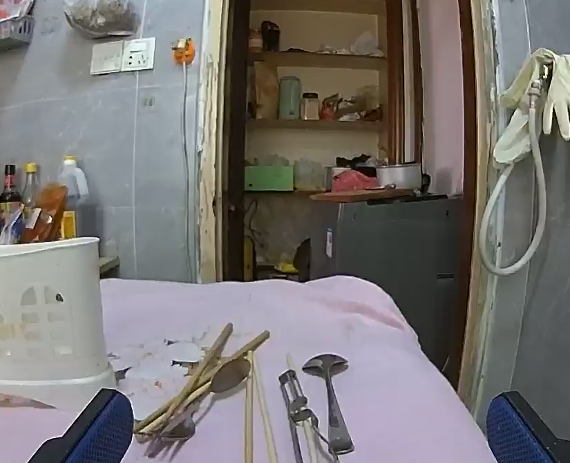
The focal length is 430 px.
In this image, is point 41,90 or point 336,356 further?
point 41,90

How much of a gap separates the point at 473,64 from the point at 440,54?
0.77 meters

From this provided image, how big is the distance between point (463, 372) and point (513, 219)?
0.46 metres

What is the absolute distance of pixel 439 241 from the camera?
140.4 centimetres

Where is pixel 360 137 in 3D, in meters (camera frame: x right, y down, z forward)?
(0.417, -0.533, 2.326)

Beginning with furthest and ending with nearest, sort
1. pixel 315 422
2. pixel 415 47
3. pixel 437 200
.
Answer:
pixel 415 47
pixel 437 200
pixel 315 422

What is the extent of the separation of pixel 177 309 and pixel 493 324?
85.7cm

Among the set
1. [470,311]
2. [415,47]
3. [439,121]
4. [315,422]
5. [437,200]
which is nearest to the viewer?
[315,422]

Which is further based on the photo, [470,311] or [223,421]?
[470,311]

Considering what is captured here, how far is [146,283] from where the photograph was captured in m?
0.68

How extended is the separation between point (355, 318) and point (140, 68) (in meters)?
0.81

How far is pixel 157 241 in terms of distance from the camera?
39.76 inches

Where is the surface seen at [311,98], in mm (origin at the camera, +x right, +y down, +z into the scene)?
(139, -739, 2278)

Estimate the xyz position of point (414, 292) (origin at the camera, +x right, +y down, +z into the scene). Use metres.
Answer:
(0.448, 0.208, 1.412)

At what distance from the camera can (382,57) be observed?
219.5cm

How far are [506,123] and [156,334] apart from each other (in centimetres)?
97.1

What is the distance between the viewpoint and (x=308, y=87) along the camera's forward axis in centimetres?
230.6

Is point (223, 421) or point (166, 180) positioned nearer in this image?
point (223, 421)

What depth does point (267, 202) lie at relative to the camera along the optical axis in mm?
2351

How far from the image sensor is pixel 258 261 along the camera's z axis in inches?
91.09

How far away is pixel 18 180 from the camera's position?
0.97 meters

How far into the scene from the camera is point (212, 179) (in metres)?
1.01

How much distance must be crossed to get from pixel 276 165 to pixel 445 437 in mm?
2011
